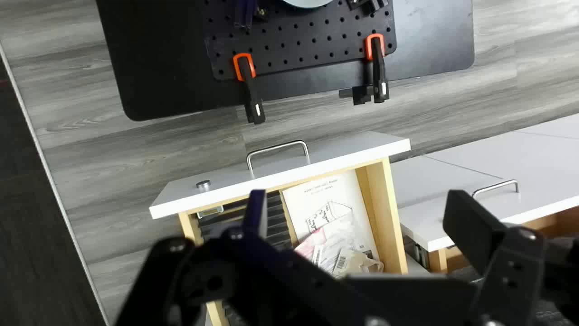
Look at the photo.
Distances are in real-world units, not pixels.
distance from the spot at <385, 168> to the spot at <202, 122>: 0.89 m
black clamped plate in view: yes
